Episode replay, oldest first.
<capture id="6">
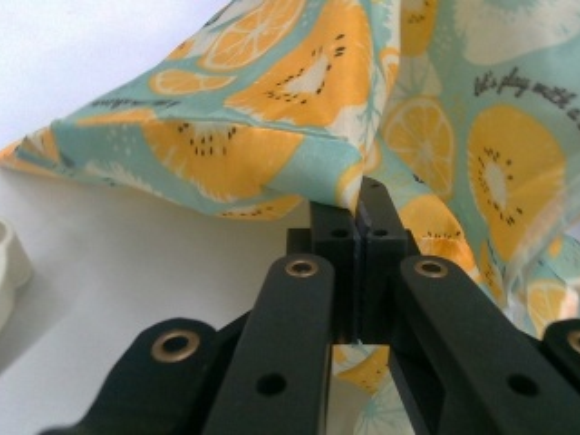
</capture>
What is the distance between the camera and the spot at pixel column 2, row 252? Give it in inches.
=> 6.0
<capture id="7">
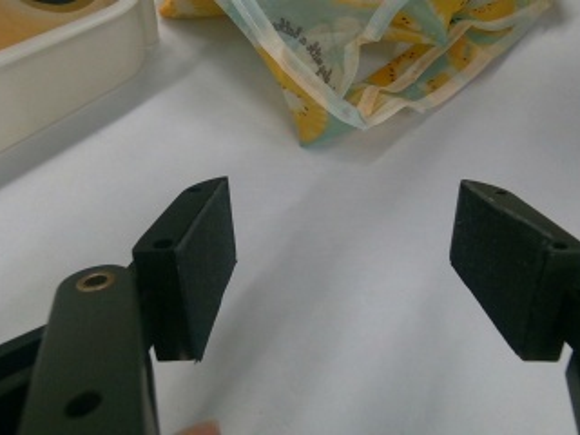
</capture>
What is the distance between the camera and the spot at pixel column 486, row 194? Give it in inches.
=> 3.7
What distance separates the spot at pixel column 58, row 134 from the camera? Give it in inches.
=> 6.5
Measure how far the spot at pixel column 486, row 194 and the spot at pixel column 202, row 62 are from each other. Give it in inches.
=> 6.1
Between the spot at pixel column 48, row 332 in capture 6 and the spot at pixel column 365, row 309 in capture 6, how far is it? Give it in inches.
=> 6.1
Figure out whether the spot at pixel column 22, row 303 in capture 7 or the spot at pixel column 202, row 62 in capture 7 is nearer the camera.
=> spot at pixel column 22, row 303 in capture 7
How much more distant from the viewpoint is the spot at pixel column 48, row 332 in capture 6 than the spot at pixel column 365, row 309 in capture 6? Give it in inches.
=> 3.5
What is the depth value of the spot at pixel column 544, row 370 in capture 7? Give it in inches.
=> 5.8
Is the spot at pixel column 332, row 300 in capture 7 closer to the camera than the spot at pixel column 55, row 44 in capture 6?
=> yes
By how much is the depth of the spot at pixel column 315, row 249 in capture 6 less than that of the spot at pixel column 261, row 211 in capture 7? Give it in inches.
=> 3.0
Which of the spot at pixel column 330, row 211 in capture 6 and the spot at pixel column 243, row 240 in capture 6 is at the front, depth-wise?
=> spot at pixel column 330, row 211 in capture 6
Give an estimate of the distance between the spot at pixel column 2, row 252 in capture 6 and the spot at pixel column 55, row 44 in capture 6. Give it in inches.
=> 6.7
